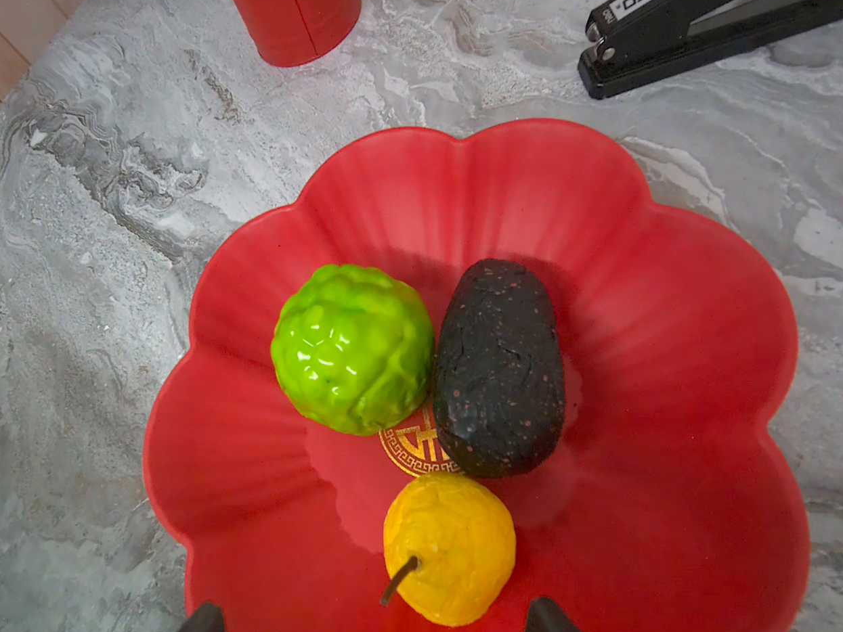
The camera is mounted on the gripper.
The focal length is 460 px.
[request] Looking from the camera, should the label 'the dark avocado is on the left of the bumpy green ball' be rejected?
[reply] yes
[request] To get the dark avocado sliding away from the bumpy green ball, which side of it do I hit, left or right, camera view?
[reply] left
